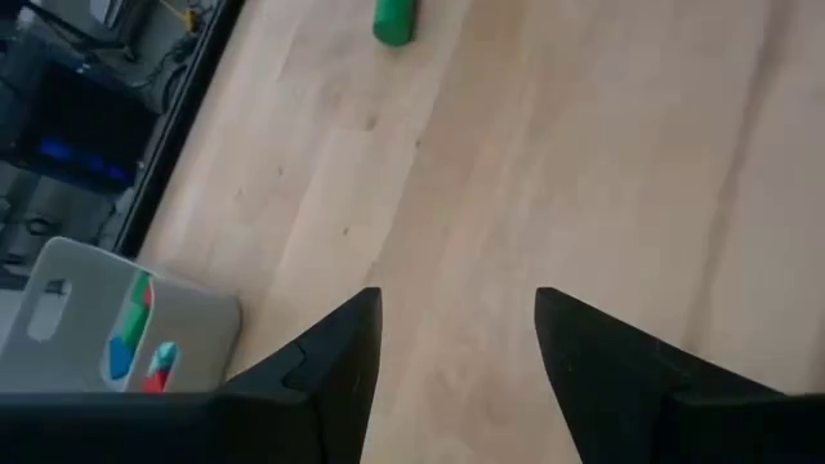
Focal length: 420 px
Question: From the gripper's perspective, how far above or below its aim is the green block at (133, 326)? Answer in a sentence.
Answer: Moving 14.7 centimeters down aligns it.

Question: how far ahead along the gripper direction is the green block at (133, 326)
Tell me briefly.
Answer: Estimated 22.4 centimeters.

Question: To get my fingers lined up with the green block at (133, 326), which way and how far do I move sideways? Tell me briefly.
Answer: 26.4 centimeters to the left, roughly.

